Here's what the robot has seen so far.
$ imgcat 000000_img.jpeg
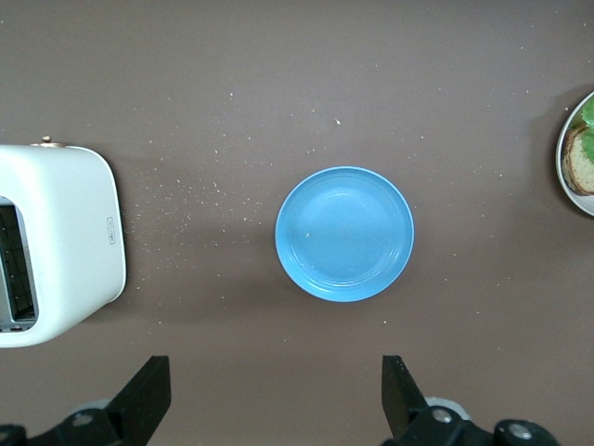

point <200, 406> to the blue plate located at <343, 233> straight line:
372 millimetres
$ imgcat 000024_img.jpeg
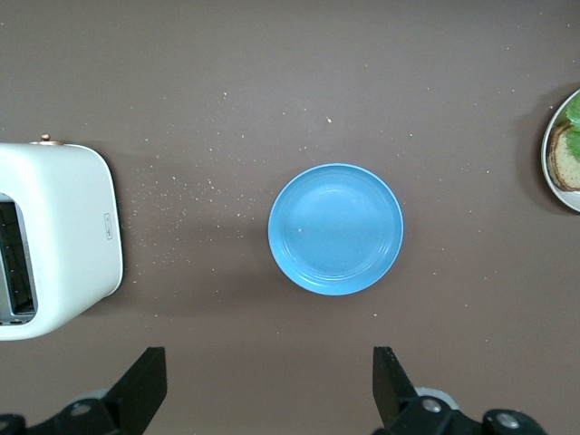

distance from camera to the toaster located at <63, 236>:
398 millimetres
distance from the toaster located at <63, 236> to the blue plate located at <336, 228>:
354 millimetres
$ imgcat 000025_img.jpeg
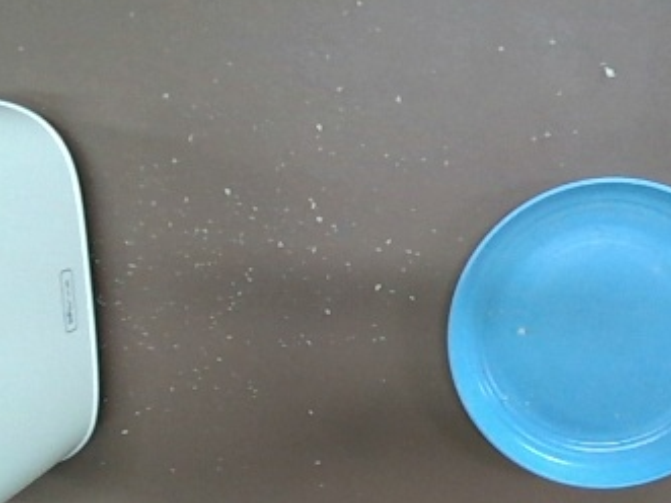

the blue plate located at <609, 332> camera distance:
479 millimetres
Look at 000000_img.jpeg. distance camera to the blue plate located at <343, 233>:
531 millimetres
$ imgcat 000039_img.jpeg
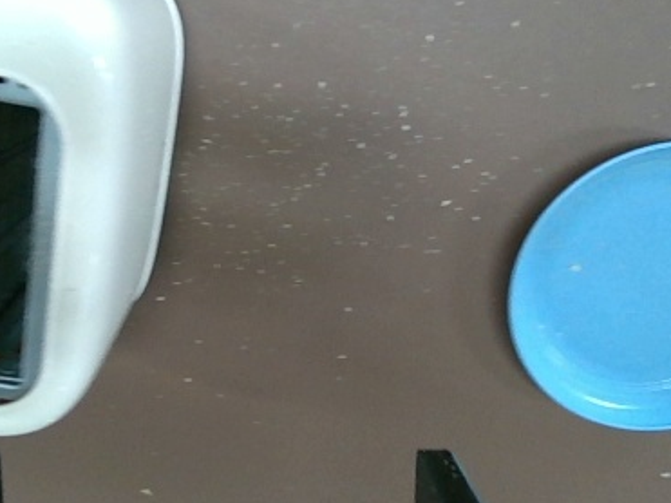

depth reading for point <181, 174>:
441 millimetres
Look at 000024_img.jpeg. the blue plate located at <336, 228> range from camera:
532 millimetres
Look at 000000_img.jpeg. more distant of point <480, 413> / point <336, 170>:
point <480, 413>
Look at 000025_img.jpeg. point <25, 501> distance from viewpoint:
567 millimetres
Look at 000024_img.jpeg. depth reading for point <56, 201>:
391 millimetres
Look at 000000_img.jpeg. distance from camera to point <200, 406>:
591 millimetres
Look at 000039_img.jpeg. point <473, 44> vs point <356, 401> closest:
point <473, 44>
